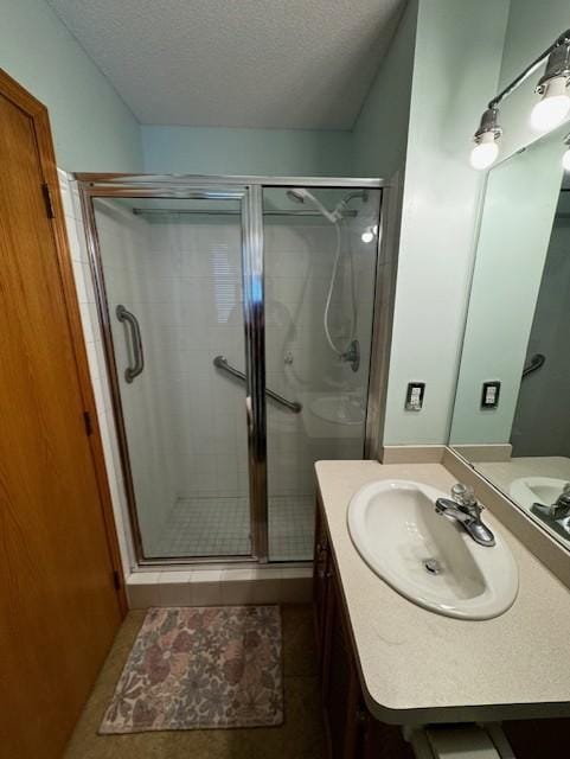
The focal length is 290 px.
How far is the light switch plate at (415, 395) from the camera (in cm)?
123.2
